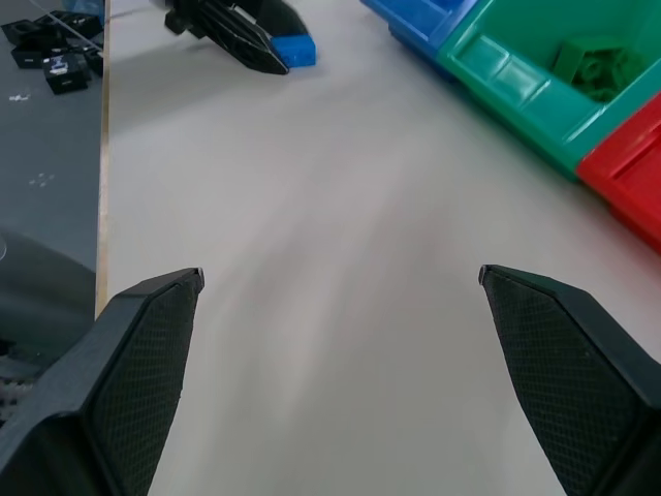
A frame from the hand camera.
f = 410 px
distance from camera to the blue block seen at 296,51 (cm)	29.2
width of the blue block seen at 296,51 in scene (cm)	2.7
